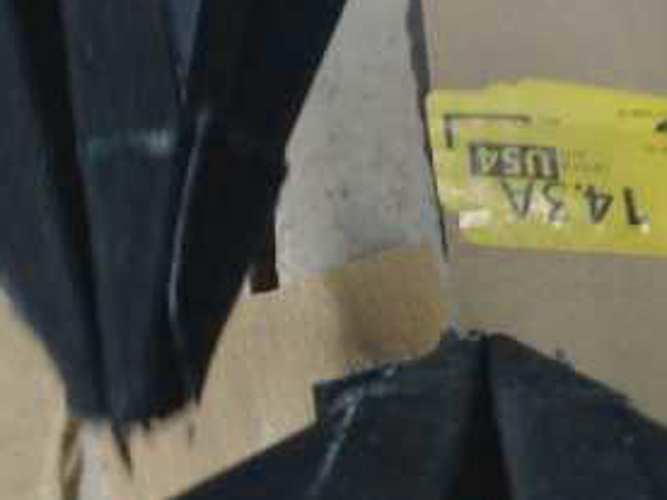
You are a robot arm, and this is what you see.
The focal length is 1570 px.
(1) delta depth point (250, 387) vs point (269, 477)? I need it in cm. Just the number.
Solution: 9.9
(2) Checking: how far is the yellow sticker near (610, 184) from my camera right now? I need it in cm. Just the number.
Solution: 24.0
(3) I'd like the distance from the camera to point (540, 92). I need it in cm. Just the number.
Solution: 25.0
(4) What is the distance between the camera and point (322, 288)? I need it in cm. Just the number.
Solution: 22.8
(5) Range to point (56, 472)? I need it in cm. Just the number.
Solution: 21.1
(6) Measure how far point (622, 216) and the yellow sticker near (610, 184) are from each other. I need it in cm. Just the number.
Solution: 0.6
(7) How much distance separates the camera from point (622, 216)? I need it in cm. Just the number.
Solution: 23.6
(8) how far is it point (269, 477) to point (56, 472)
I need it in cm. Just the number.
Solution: 9.9
